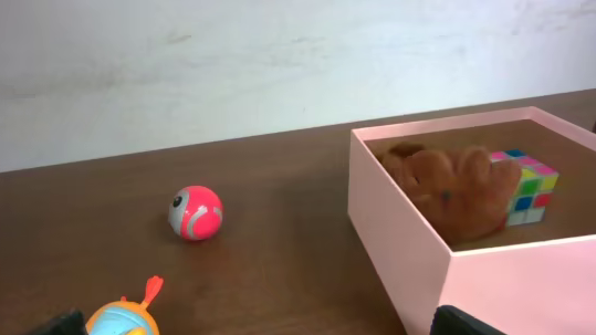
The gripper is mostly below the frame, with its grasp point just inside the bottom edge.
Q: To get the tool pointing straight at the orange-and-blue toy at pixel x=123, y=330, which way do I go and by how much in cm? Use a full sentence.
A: Before approaching the orange-and-blue toy at pixel x=123, y=330, the arm must first move 9.7 cm left and 11.8 cm down.
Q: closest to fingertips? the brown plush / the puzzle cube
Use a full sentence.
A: From the fingertips, the nearer of the brown plush and the puzzle cube is the brown plush.
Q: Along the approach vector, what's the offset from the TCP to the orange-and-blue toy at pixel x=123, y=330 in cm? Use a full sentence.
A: The along-axis distance from the fingertips to the orange-and-blue toy at pixel x=123, y=330 works out to 11.2 cm.
